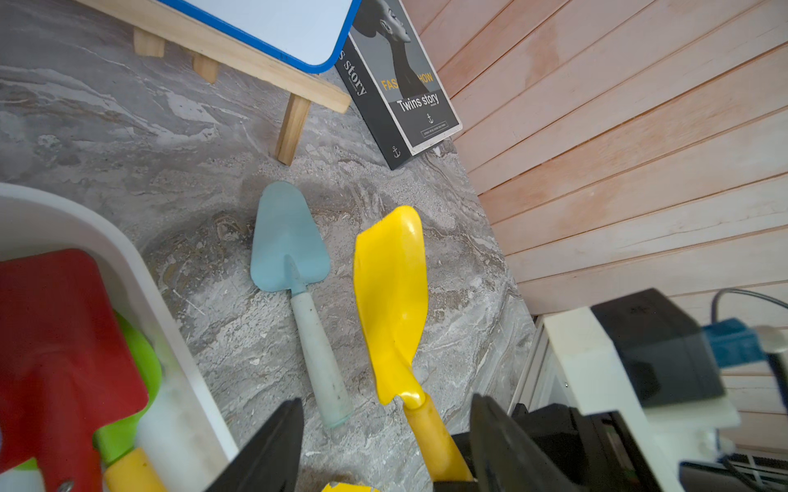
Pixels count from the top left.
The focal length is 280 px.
Between the red shovel and the yellow handle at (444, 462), the one farther from the gripper's fingertips is the red shovel.
Left/right direction to push the yellow handle to the white storage box at (184, 438): left.
The vertical direction in the image that takes the gripper toward the white storage box at (184, 438) is down.
